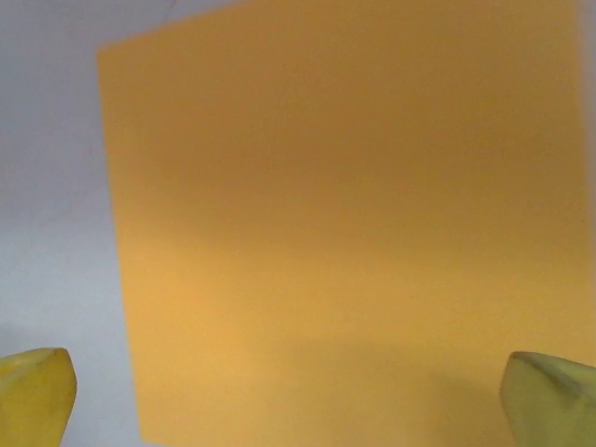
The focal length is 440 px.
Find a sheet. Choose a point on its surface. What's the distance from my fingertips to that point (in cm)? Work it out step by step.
Where the fingertips would meet: at (289, 372), depth ≈ 9.4 cm
Sheet: at (352, 206), depth ≈ 16.2 cm
Forward = object depth - fingertip depth = 16.2 - 9.4 = 6.8 cm
Right of the fingertips ≈ 2.4 cm
Down from the fingertips ≈ -3.8 cm
Straight-line distance = √(forward² + right² + down²) = √(6.8² + 2.4² + (-3.8)²) = 8.2 cm
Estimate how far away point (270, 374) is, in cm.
18.3
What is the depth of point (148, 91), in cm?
19.8
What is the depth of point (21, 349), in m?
0.26
